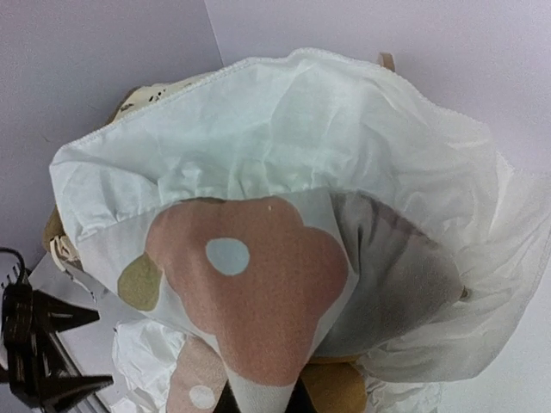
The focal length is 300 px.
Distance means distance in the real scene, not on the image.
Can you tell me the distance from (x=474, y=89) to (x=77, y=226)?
1.805 ft

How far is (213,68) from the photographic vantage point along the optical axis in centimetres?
78.4

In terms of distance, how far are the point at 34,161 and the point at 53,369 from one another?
0.465 m

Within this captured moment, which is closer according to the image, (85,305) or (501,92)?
(501,92)

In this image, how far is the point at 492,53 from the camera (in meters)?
0.308

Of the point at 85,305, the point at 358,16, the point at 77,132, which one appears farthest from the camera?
the point at 77,132

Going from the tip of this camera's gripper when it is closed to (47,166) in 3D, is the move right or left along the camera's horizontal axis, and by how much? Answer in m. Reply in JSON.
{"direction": "left", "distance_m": 0.485}

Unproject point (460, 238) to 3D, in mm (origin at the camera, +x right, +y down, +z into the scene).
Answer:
(173, 29, 230)

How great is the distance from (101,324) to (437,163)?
57.4cm

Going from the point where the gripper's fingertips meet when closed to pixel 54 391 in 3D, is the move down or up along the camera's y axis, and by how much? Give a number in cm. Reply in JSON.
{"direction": "down", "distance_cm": 11.4}

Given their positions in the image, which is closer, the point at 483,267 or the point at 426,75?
the point at 483,267

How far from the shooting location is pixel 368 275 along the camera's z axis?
0.629ft

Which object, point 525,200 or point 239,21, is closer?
point 525,200

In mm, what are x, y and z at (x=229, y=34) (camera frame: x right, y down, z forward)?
(-101, -433, 653)

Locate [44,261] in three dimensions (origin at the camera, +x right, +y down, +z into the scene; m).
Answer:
(-0.523, 0.128, 0.541)

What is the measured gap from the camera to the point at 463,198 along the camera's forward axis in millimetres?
234

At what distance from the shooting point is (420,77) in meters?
0.430

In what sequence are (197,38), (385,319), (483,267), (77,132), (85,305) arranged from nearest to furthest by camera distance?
(385,319), (483,267), (85,305), (77,132), (197,38)

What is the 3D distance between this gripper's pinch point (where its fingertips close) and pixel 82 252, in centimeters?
16.7

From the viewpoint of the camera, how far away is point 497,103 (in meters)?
0.359

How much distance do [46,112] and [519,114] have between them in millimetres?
864

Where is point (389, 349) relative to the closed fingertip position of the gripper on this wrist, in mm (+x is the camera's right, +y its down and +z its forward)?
(83, 46, 82)

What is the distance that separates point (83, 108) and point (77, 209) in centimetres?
47.5

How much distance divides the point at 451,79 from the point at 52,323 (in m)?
0.656

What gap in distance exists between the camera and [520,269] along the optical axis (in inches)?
8.11

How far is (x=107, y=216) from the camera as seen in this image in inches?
7.76

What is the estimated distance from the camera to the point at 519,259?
0.209 metres
